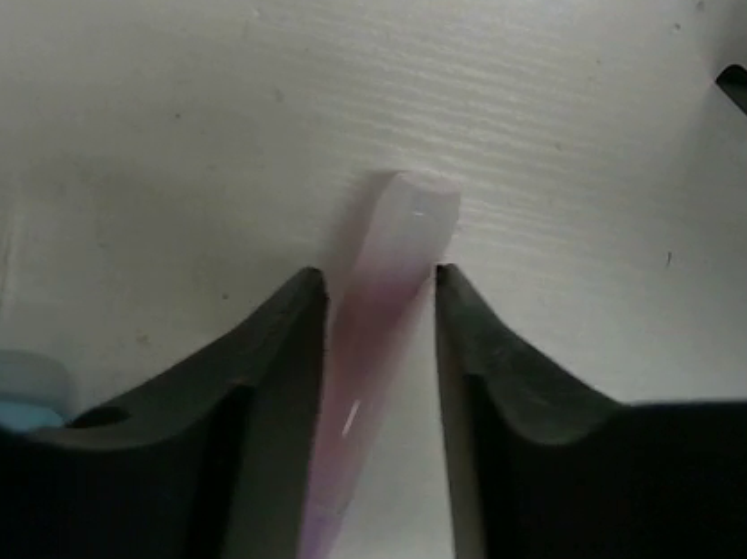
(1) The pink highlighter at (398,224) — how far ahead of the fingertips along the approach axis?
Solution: 1.4 centimeters
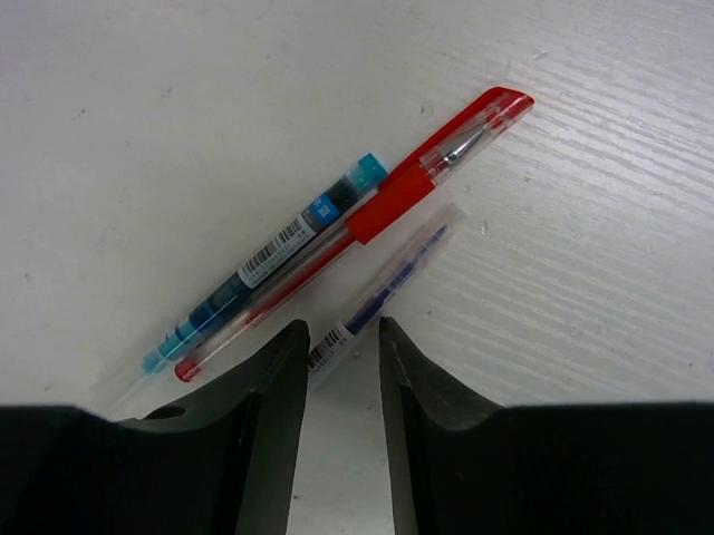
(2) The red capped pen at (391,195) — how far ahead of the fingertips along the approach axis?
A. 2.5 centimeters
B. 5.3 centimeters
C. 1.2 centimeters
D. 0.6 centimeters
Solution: A.
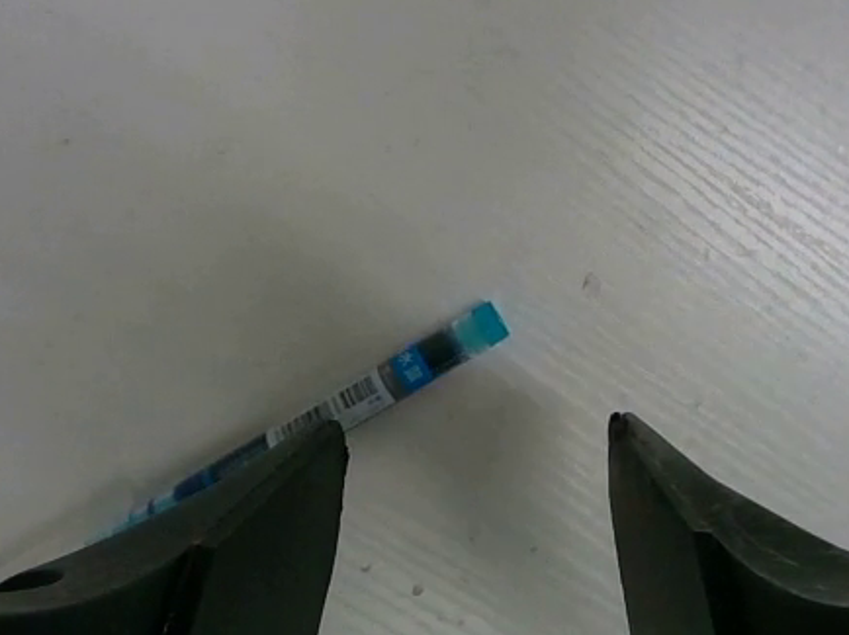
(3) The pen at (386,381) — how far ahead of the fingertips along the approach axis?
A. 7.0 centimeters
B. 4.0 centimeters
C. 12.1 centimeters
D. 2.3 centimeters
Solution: D.
